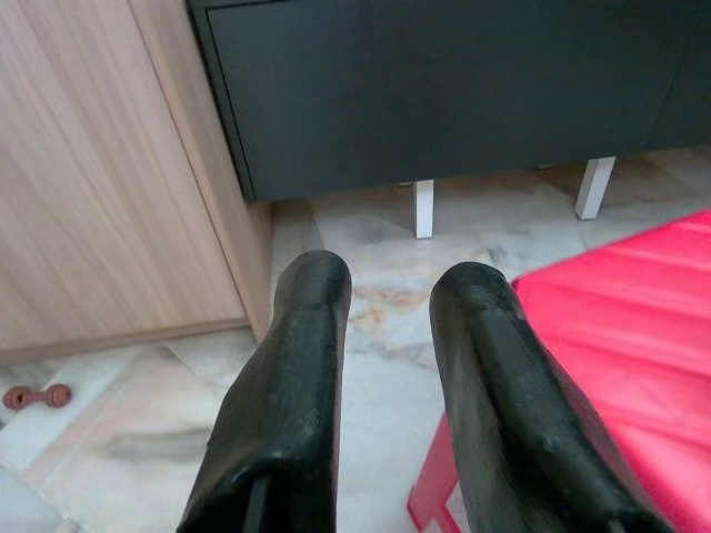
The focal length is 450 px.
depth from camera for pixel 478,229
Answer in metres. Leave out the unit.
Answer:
1.085
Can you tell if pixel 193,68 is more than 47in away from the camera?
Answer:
No.
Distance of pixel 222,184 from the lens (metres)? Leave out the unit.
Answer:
0.688
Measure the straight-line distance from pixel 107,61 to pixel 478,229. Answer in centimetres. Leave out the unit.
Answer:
82.5
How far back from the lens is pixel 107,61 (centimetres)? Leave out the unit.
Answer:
50.0
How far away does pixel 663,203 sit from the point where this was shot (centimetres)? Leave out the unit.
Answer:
109.9
